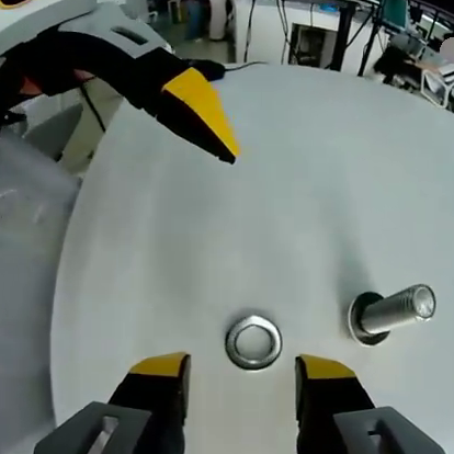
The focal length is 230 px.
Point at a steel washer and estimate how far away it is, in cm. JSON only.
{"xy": [253, 341], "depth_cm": 13.2}
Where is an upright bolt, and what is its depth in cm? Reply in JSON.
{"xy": [392, 313], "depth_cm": 9.0}
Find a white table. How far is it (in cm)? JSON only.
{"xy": [333, 174], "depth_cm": 18.1}
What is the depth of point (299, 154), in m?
0.191
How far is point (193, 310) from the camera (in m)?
0.141
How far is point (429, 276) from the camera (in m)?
0.142
